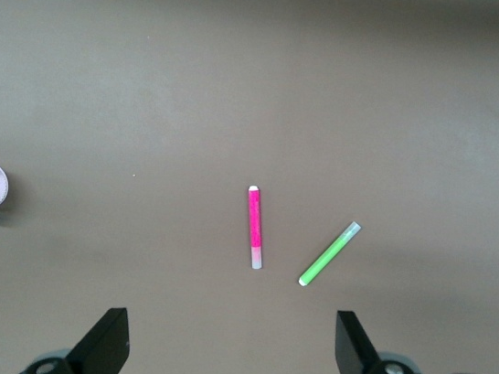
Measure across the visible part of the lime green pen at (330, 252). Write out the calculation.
Real size ≈ 13.0 cm
Opposite edges: (301, 283), (357, 225)
Size in pixels = √((357 − 301)² + (283 − 225)²) = 81 px
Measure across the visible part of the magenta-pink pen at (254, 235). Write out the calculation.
Real size ≈ 13.5 cm
Opposite edges: (253, 185), (256, 269)
Size in pixels = √((256 − 253)² + (269 − 185)²) = 84 px
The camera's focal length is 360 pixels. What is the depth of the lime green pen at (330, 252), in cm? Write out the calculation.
Depth = focal length × real size / size in pixels = 360 × 13.0 / 81 = 57.8 cm
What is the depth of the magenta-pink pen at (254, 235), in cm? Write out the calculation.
Depth = focal length × real size / size in pixels = 360 × 13.5 / 84 = 57.9 cm
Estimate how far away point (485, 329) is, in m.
0.57
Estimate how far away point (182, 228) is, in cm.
58.2
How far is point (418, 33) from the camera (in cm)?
53.6
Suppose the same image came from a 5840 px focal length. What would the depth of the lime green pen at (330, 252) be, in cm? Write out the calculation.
Depth = focal length × real size / size in pixels = 5840 × 13.0 / 81 = 937.3 cm
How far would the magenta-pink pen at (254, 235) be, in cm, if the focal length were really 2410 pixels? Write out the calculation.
Depth = focal length × real size / size in pixels = 2410 × 13.5 / 84 = 387.3 cm
